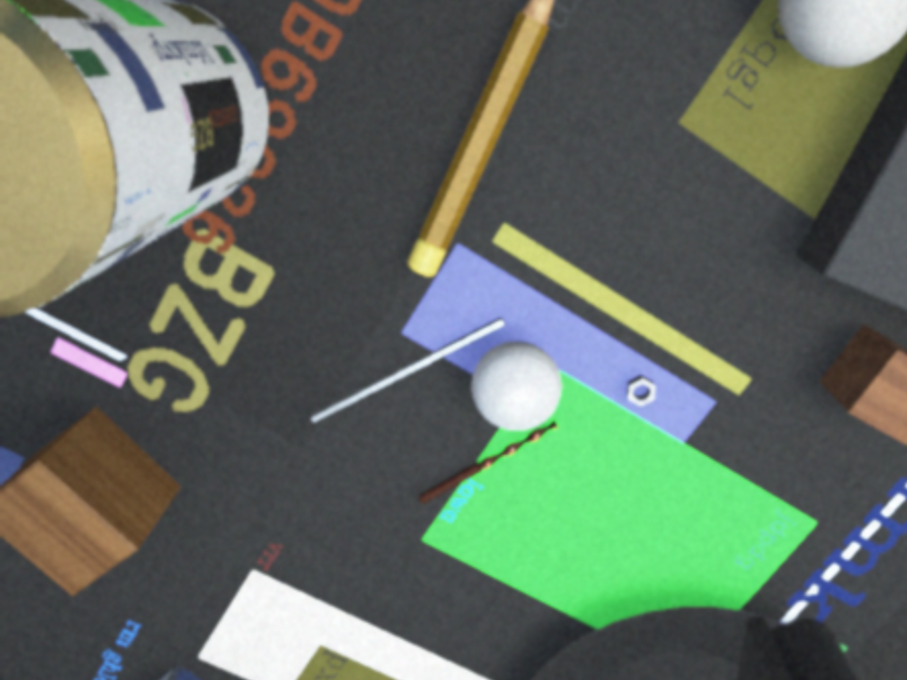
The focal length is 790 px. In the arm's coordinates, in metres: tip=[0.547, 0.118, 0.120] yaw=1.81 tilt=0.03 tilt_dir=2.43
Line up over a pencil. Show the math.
Pencil: pixel (486, 125)
Spot straight below the gripper: (447, 264)
Offset right in the image ~ 0.013 m
Offset up in the image ~ 0.049 m
Image right, in the arm's axes = (cos(yaw), sin(yaw)) = (cos(1.81), sin(1.81)) = (-0.237, 0.972)
Image up, in the arm's axes = (-sin(yaw), cos(yaw)) = (-0.972, -0.237)
Move = offset right * image right + offset up * image up = 0.013 * (-0.237, 0.972) + 0.049 * (-0.972, -0.237) = (-0.051, 0.001) m
Target = tip + move = (0.547, 0.118) + (-0.051, 0.001) = (0.496, 0.119) m
Length of the move = sqrt((-0.051)**2 + 0.001**2) = 0.051 m
Lined up before the move (within 0.02 m)? 0.051 >= 0.02, so no
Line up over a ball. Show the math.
Ball: pixel (516, 386)
Spot straight below the gripper: (447, 264)
Offset right in the image ~ 0.024 m
Offset up in the image ~ -0.034 m
Image right, in the arm's axes = (cos(yaw), sin(yaw)) = (cos(1.81), sin(1.81)) = (-0.237, 0.972)
Image up, in the arm's axes = (-sin(yaw), cos(yaw)) = (-0.972, -0.237)
Move = offset right * image right + offset up * image up = 0.024 * (-0.237, 0.972) + (-0.034) * (-0.972, -0.237) = (0.027, 0.031) m
Target = tip + move = (0.547, 0.118) + (0.027, 0.031) = (0.574, 0.149) m
Length of the move = sqrt(0.027**2 + 0.031**2) = 0.041 m
Lined up before the move (within 0.02 m)? 0.041 >= 0.02, so no
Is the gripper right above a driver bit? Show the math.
Driver bit: pixel (408, 369)
Spot straight below the gripper: (447, 264)
Offset right in the image ~ -0.016 m
Offset up in the image ~ -0.039 m
Image right, in the arm's axes = (cos(yaw), sin(yaw)) = (cos(1.81), sin(1.81)) = (-0.237, 0.972)
Image up, in the arm's axes = (-sin(yaw), cos(yaw)) = (-0.972, -0.237)
Move = offset right * image right + offset up * image up = -0.016 * (-0.237, 0.972) + (-0.039) * (-0.972, -0.237) = (0.042, -0.006) m
Target = tip + move = (0.547, 0.118) + (0.042, -0.006) = (0.589, 0.112) m
Length of the move = sqrt(0.042**2 + (-0.006)**2) = 0.042 m
Lined up (within 0.02 m)? 0.042 >= 0.02, so no
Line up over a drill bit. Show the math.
Drill bit: pixel (484, 463)
Spot straight below the gripper: (447, 264)
Offset right in the image ~ 0.013 m
Offset up in the image ~ -0.079 m
Image right, in the arm's axes = (cos(yaw), sin(yaw)) = (cos(1.81), sin(1.81)) = (-0.237, 0.972)
Image up, in the arm's axes = (-sin(yaw), cos(yaw)) = (-0.972, -0.237)
Move = offset right * image right + offset up * image up = 0.013 * (-0.237, 0.972) + (-0.079) * (-0.972, -0.237) = (0.074, 0.031) m
Target = tip + move = (0.547, 0.118) + (0.074, 0.031) = (0.621, 0.149) m
Length of the move = sqrt(0.074**2 + 0.031**2) = 0.080 m
Lined up before the move (within 0.02 m)? 0.080 >= 0.02, so no
